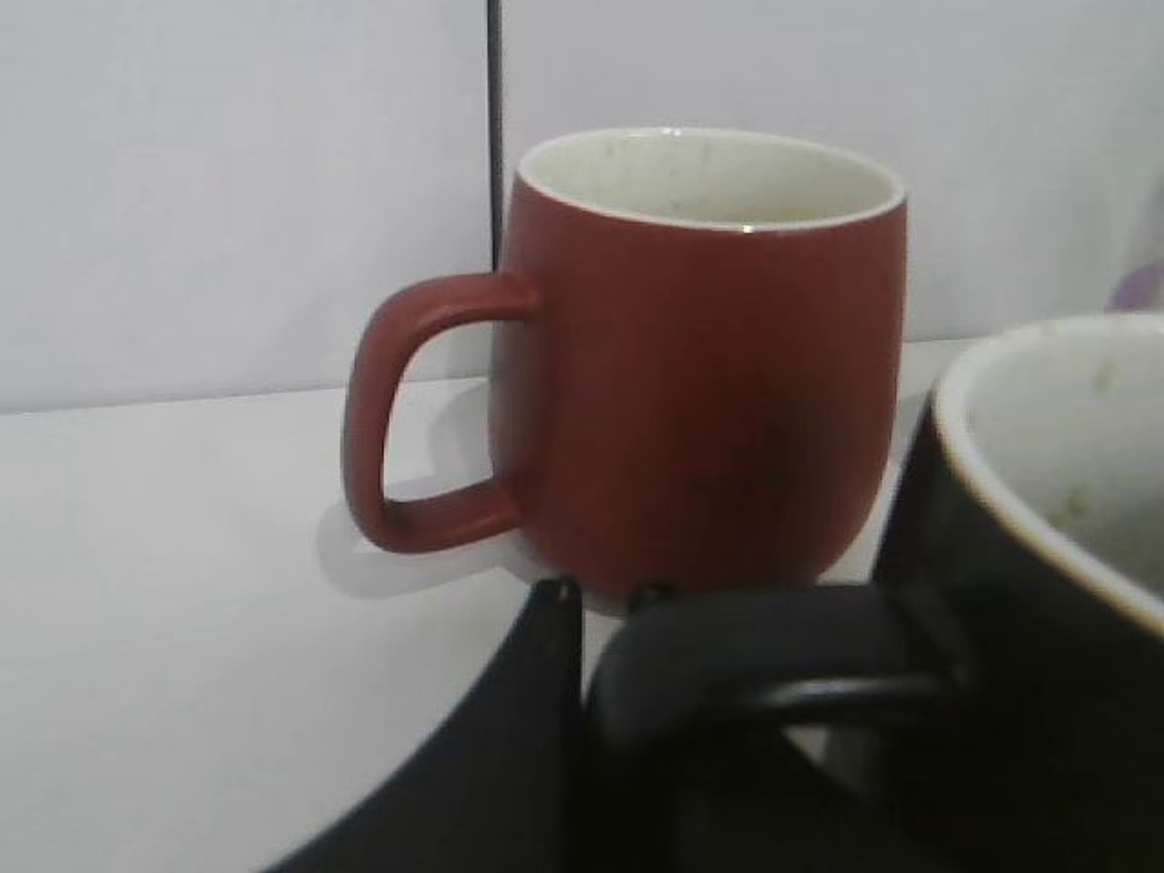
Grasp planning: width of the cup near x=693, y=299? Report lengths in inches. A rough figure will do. 4
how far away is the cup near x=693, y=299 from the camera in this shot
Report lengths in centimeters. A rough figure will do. 15
